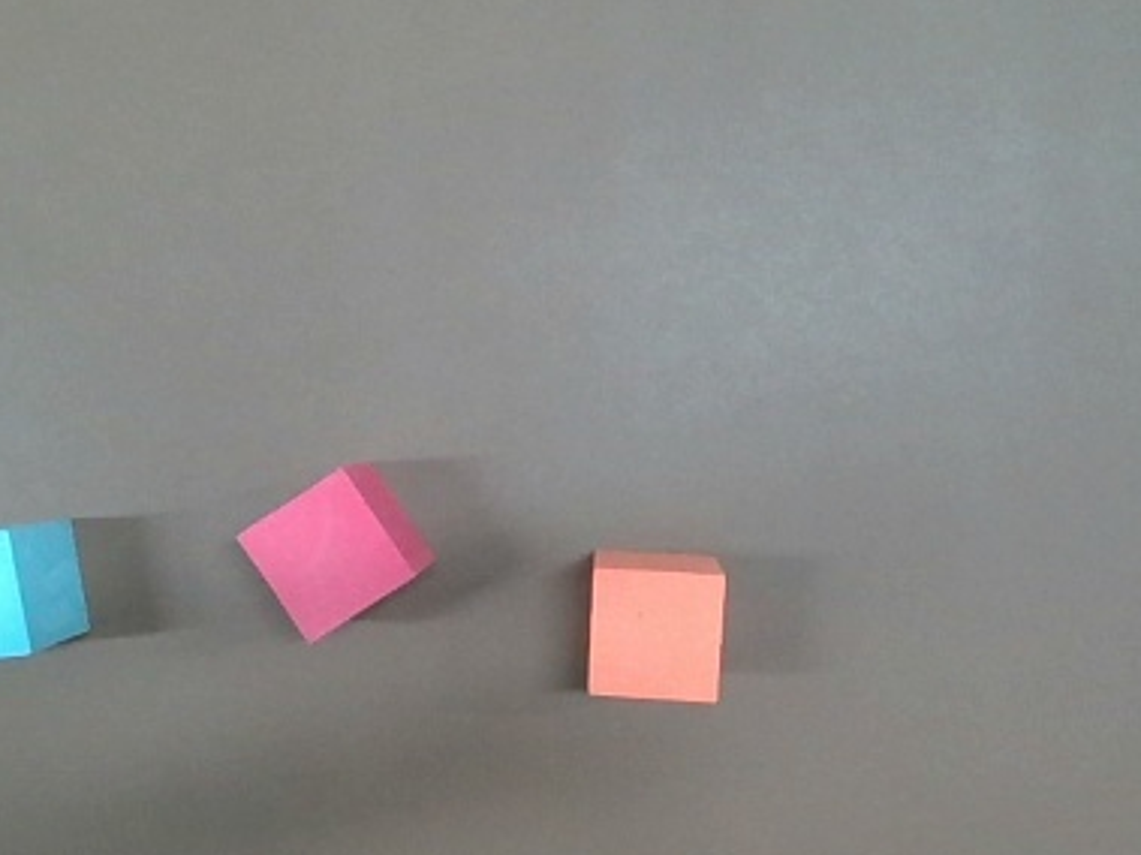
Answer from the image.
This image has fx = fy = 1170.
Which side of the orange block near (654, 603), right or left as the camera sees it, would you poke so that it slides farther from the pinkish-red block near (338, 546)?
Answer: left
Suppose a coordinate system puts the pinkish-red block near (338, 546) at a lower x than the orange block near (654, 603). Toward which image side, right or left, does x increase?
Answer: right
